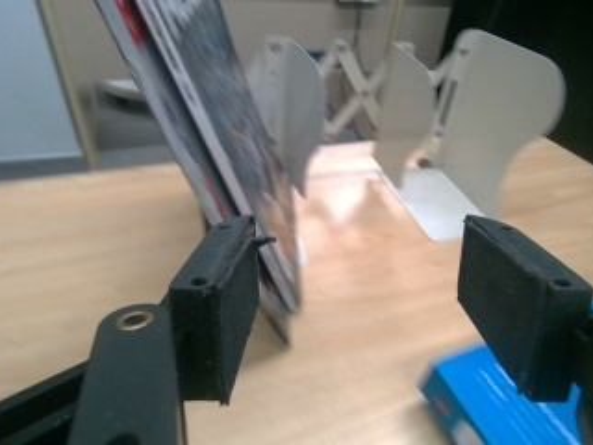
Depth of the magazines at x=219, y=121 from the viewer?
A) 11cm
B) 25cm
B
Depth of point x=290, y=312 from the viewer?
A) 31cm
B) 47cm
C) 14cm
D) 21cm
A
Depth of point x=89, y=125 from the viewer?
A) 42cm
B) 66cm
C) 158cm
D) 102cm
C
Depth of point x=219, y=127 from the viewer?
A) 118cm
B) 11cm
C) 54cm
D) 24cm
D
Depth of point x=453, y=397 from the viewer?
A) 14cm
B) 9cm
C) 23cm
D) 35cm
C
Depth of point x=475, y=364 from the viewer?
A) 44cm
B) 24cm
B
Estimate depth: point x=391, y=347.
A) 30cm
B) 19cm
A
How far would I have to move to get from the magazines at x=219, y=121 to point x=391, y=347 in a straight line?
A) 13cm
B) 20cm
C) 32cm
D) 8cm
B
